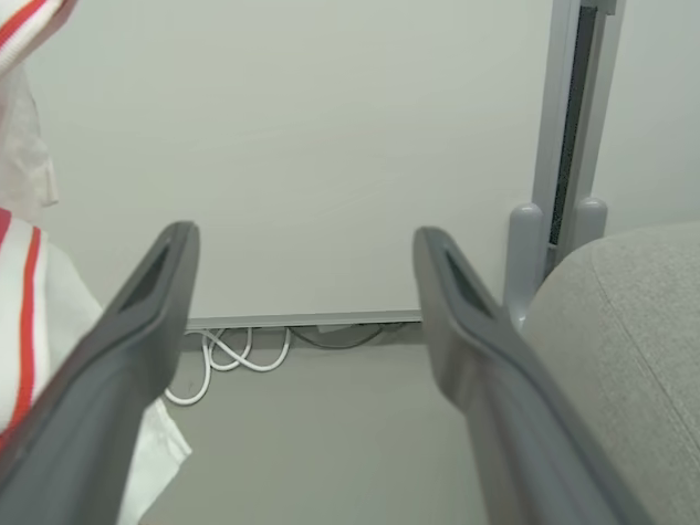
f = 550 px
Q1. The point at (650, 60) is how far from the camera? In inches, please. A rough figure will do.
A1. Its depth is about 24 in.

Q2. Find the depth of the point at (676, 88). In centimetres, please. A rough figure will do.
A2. Depth: 64 cm.

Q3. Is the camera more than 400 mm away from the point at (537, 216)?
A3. Yes

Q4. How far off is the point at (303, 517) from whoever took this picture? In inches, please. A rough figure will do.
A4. It's about 24 in away.

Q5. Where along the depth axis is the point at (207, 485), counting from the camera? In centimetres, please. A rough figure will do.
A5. Approximately 65 cm.

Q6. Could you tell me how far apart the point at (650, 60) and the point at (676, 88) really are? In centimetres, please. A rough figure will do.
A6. Just about 5 cm.

